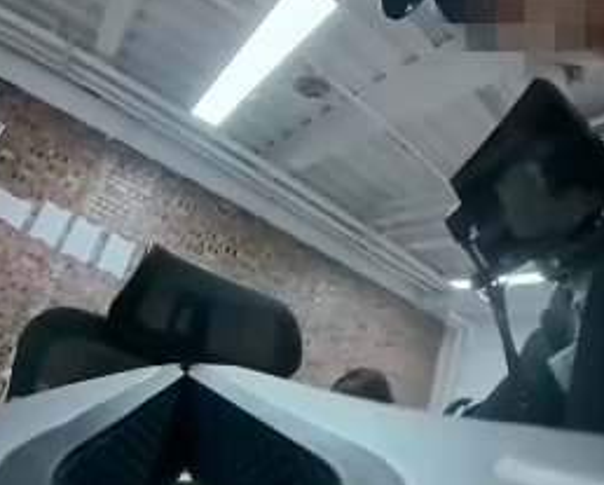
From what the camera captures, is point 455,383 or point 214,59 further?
point 455,383

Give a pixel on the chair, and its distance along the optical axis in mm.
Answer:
(186, 331), 532 mm

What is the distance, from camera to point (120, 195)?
2457mm

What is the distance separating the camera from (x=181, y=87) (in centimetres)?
256.0

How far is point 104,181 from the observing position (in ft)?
7.801

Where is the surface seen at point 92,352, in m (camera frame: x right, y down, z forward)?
(-0.262, 0.156, 0.406)

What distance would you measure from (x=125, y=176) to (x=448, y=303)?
3851 mm

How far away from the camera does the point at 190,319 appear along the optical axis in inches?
21.32

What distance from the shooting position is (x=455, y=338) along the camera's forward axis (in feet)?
14.799

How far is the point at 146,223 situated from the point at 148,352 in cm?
233.9

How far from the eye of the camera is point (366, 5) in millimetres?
1768

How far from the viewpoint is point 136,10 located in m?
1.855

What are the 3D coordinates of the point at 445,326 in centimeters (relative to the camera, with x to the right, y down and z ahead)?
(189.6, 110.1, 485.6)

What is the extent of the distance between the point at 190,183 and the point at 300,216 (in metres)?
1.106

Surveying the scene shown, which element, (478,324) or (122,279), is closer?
(122,279)

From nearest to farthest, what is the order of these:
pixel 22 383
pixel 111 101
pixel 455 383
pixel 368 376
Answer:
pixel 22 383 < pixel 368 376 < pixel 111 101 < pixel 455 383

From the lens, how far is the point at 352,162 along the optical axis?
3102 mm

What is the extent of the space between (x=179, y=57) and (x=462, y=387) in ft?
15.034
